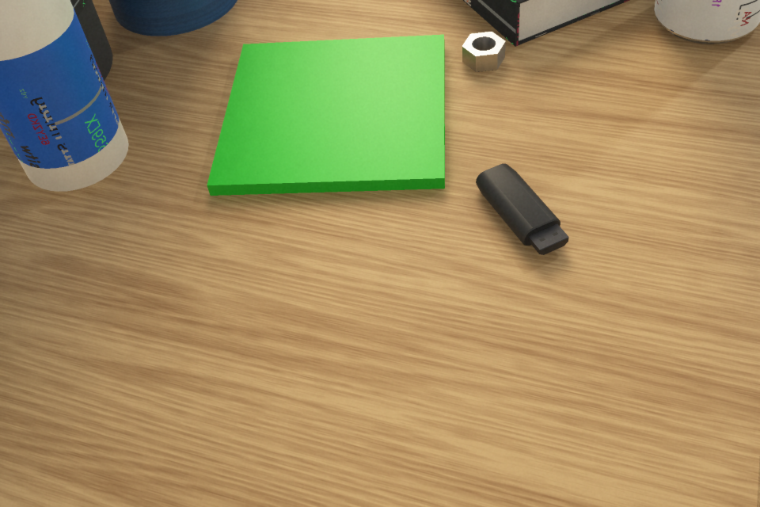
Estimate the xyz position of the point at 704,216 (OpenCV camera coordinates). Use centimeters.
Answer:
(13.7, -1.5, 35.6)

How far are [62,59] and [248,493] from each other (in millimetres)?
199

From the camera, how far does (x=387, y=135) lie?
39.8cm

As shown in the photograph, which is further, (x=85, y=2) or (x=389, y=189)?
(x=85, y=2)

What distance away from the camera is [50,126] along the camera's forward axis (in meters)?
0.373

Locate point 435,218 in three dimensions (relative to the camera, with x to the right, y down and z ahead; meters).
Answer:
(0.024, -0.015, 0.369)

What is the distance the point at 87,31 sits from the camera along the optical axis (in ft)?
1.434

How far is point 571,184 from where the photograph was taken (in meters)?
0.375

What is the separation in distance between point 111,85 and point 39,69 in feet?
0.334

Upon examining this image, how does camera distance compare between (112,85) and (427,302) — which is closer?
(427,302)

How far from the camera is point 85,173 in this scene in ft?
1.305

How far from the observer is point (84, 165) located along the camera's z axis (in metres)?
0.394

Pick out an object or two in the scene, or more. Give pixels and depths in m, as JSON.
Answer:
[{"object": "tile", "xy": [334, 117], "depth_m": 0.409}]

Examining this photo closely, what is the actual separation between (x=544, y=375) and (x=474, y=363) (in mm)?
26

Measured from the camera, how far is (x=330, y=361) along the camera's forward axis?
1.066 ft

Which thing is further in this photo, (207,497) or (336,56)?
(336,56)

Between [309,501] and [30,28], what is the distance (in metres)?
0.217

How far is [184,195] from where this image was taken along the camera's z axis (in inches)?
15.47
